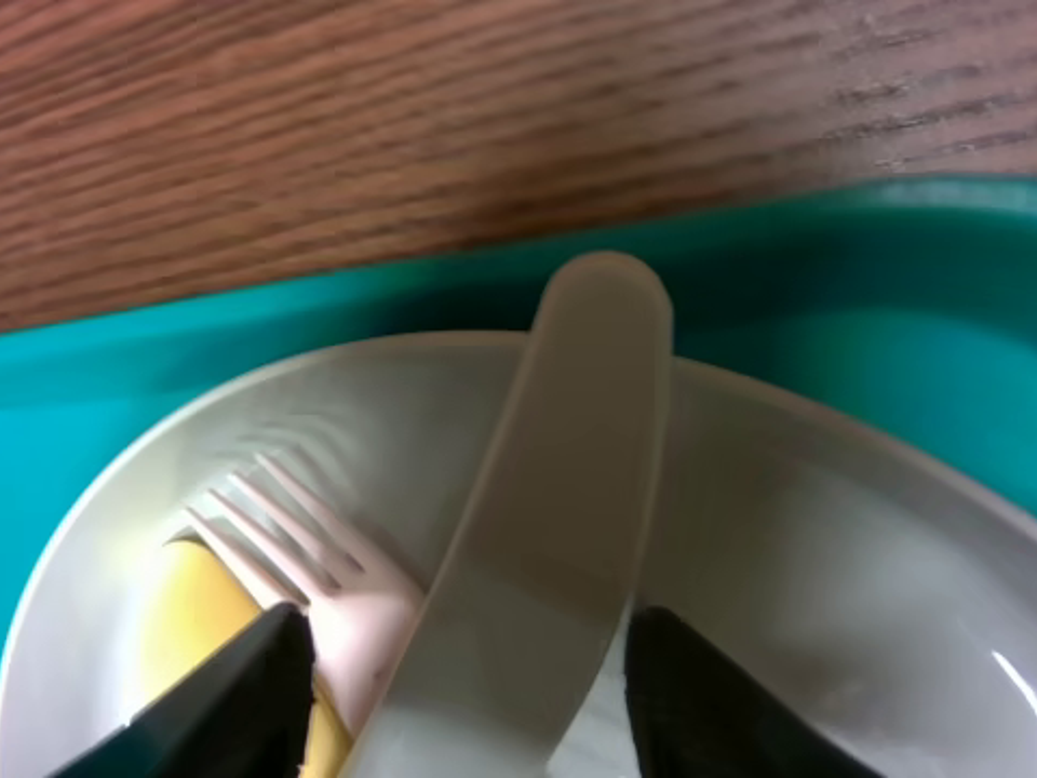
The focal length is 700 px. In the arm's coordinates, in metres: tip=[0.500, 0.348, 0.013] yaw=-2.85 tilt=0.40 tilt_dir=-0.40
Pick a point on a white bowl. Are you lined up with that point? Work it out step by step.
White bowl: at (912, 612)
Spot straight below the gripper: (465, 643)
Offset right in the image: about 0.054 m
Offset up in the image: about 0.010 m
Image right, in the arm's axes = (cos(yaw), sin(yaw)) = (cos(-2.85), sin(-2.85)) = (-0.958, -0.287)
Image up, in the arm's axes = (-sin(yaw), cos(yaw)) = (0.287, -0.958)
Move = offset right * image right + offset up * image up = 0.054 * (-0.958, -0.287) + 0.010 * (0.287, -0.958) = (-0.049, -0.025) m
Goal = tip + move = (0.500, 0.348) + (-0.049, -0.025) = (0.451, 0.323) m
Length of the move = sqrt((-0.049)^2 + (-0.025)^2) = 0.055 m
Lined up (within 0.02 m)? 0.055 >= 0.02, so no
